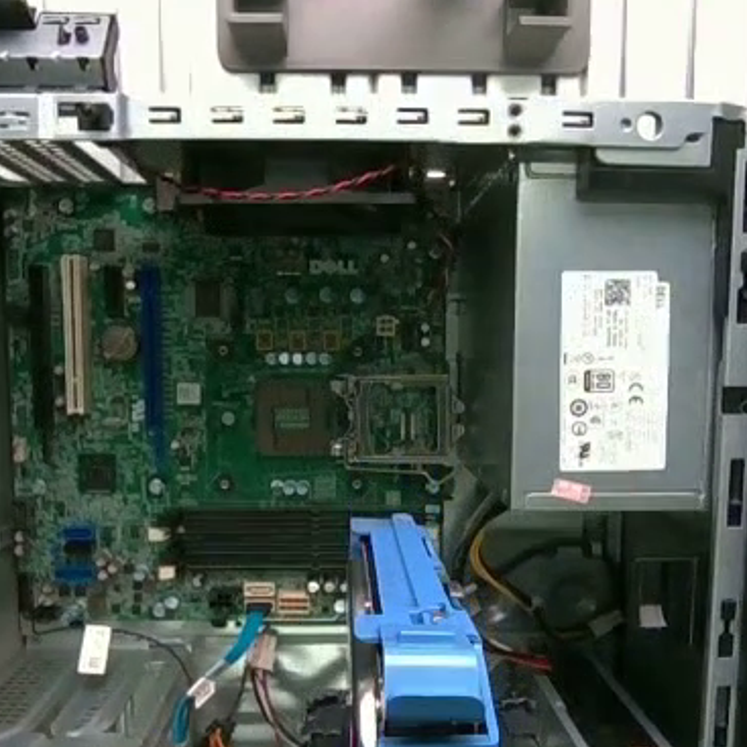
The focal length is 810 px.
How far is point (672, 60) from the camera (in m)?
0.45
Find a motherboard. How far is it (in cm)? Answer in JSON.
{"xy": [226, 395], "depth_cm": 44.9}
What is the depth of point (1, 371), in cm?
44.1
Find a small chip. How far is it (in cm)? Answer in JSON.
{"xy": [98, 467], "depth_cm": 45.0}
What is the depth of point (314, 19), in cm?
44.0
